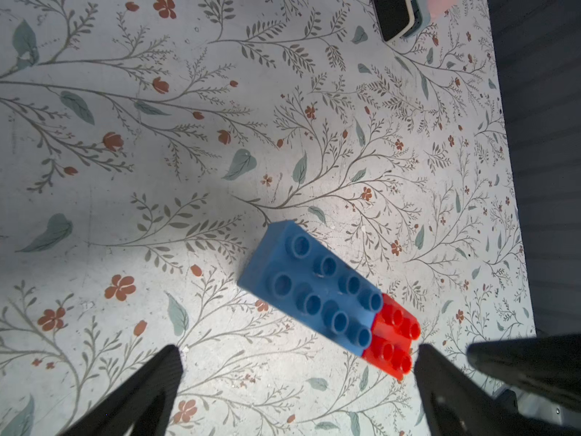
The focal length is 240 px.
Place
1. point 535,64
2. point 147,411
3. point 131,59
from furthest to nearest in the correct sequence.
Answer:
1. point 535,64
2. point 131,59
3. point 147,411

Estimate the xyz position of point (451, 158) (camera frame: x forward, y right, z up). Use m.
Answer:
(0.374, 0.251, 0.086)

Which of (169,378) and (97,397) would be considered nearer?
(169,378)

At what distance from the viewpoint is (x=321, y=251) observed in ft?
0.326

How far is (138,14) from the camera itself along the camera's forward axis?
0.603ft

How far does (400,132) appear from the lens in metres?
0.320

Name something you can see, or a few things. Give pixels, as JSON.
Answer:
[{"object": "joined blue brick", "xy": [311, 291]}]

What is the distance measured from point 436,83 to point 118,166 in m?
0.428

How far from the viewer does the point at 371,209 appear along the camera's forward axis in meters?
0.284

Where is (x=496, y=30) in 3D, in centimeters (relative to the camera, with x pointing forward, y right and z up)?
(52.3, 45.3, 38.4)

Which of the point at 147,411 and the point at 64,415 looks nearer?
the point at 147,411

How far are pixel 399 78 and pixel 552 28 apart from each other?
1.352ft

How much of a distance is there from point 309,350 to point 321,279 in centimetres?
16.0

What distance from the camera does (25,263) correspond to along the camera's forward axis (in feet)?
0.478

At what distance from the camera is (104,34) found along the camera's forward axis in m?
0.173

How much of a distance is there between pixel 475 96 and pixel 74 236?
579mm

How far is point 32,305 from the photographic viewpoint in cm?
14.6

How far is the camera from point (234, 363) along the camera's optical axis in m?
0.196
